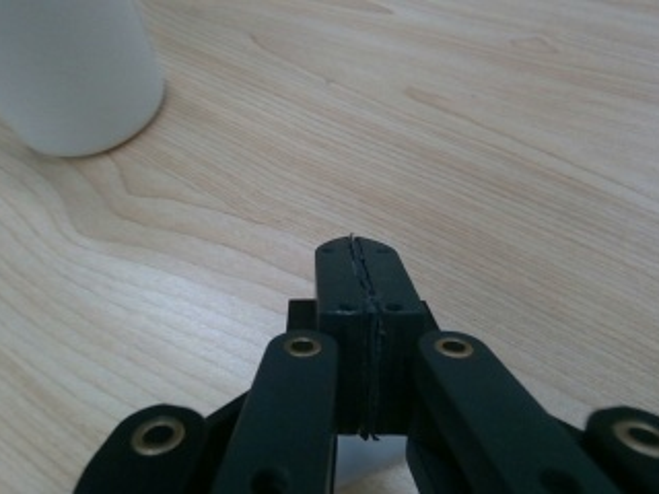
Tell me the distance from the camera to the surface at column 66, row 445. Use cm. Format: JSON
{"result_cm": 12.8}
the surface at column 157, row 340 vs the surface at column 538, row 81, which is further away
Format: JSON
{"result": "surface at column 538, row 81"}
camera to the surface at column 165, row 198 distance pls
Use cm. Format: JSON
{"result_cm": 17.6}
I want to know how far the surface at column 466, row 120 is from the camera. Use cm. Format: JSON
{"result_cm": 19.0}
So how far away from us is the surface at column 151, row 262 in this picture? Use cm. Format: JSON
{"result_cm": 16.1}
How far away does the surface at column 62, row 254 sit from the point where this was shot? Use cm. Format: JSON
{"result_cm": 16.5}
